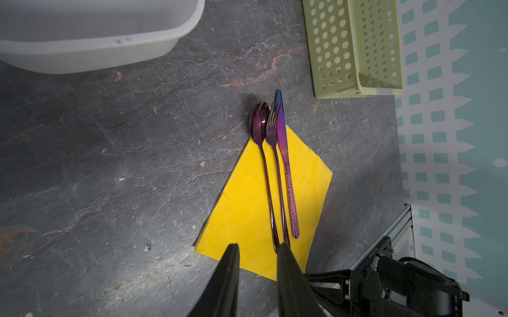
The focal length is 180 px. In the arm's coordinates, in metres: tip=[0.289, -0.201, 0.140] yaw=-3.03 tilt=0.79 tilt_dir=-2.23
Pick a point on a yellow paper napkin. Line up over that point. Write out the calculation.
Yellow paper napkin: pixel (239, 220)
Spot straight below the gripper: (188, 208)
Gap right in the picture ~ 0.063 m
Gap up in the picture ~ -0.022 m
Picture right, in the arm's axes = (cos(yaw), sin(yaw)) = (cos(-3.03), sin(-3.03)) = (-0.994, -0.111)
Picture up, in the arm's axes = (-sin(yaw), cos(yaw)) = (0.111, -0.994)
Move = gap right * picture right + gap up * picture up = 0.063 * (-0.994, -0.111) + (-0.022) * (0.111, -0.994) = (-0.065, 0.015) m
Goal = tip + move = (0.289, -0.201) + (-0.065, 0.015) = (0.224, -0.186) m
Distance to move = sqrt((-0.065)**2 + 0.015**2) = 0.067 m
Lined up before the move (within 0.02 m)? 0.067 >= 0.02, so no
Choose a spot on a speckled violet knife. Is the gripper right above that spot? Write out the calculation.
Speckled violet knife: pixel (281, 120)
Spot straight below the gripper: (188, 208)
Gap right in the picture ~ 0.130 m
Gap up in the picture ~ 0.109 m
Picture right, in the arm's axes = (cos(yaw), sin(yaw)) = (cos(-3.03), sin(-3.03)) = (-0.994, -0.111)
Picture up, in the arm's axes = (-sin(yaw), cos(yaw)) = (0.111, -0.994)
Move = gap right * picture right + gap up * picture up = 0.130 * (-0.994, -0.111) + 0.109 * (0.111, -0.994) = (-0.117, -0.123) m
Goal = tip + move = (0.289, -0.201) + (-0.117, -0.123) = (0.172, -0.324) m
Distance to move = sqrt((-0.117)**2 + (-0.123)**2) = 0.170 m
Lined up (within 0.02 m)? 0.170 >= 0.02, so no
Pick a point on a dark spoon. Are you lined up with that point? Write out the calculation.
Dark spoon: pixel (262, 110)
Spot straight below the gripper: (188, 208)
Gap right in the picture ~ 0.082 m
Gap up in the picture ~ 0.113 m
Picture right, in the arm's axes = (cos(yaw), sin(yaw)) = (cos(-3.03), sin(-3.03)) = (-0.994, -0.111)
Picture up, in the arm's axes = (-sin(yaw), cos(yaw)) = (0.111, -0.994)
Move = gap right * picture right + gap up * picture up = 0.082 * (-0.994, -0.111) + 0.113 * (0.111, -0.994) = (-0.069, -0.121) m
Goal = tip + move = (0.289, -0.201) + (-0.069, -0.121) = (0.220, -0.322) m
Distance to move = sqrt((-0.069)**2 + (-0.121)**2) = 0.139 m
Lined up (within 0.02 m)? 0.139 >= 0.02, so no
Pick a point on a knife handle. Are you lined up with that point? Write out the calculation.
Knife handle: pixel (293, 218)
Spot straight below the gripper: (188, 208)
Gap right in the picture ~ 0.163 m
Gap up in the picture ~ -0.035 m
Picture right, in the arm's axes = (cos(yaw), sin(yaw)) = (cos(-3.03), sin(-3.03)) = (-0.994, -0.111)
Picture up, in the arm's axes = (-sin(yaw), cos(yaw)) = (0.111, -0.994)
Move = gap right * picture right + gap up * picture up = 0.163 * (-0.994, -0.111) + (-0.035) * (0.111, -0.994) = (-0.166, 0.017) m
Goal = tip + move = (0.289, -0.201) + (-0.166, 0.017) = (0.123, -0.184) m
Distance to move = sqrt((-0.166)**2 + 0.017**2) = 0.167 m
Lined up (within 0.02 m)? 0.167 >= 0.02, so no
